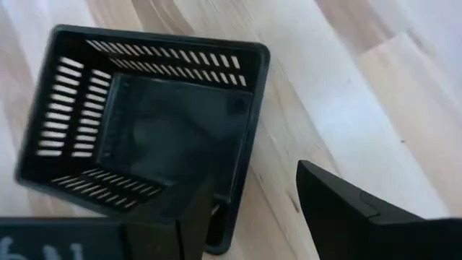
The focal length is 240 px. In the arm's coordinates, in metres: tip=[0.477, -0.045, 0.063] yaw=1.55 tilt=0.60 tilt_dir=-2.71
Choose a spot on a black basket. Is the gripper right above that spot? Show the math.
Black basket: at (143, 119)
Spot straight below the gripper: (272, 171)
Gap right in the picture ≈ -0.109 m
Gap up in the picture ≈ 0.045 m
Picture right, in the arm's axes = (cos(yaw), sin(yaw)) = (cos(1.55), sin(1.55)) = (0.021, 1.000)
Picture up, in the arm's axes = (-sin(yaw), cos(yaw)) = (-1.000, 0.021)
Move = gap right * picture right + gap up * picture up = -0.109 * (0.021, 1.000) + 0.045 * (-1.000, 0.021) = (-0.047, -0.108) m
Target = tip + move = (0.477, -0.045) + (-0.047, -0.108) = (0.430, -0.153) m
Length of the move = sqrt((-0.047)^2 + (-0.108)^2) = 0.118 m
Lined up (within 0.02 m)? 0.118 >= 0.02, so no
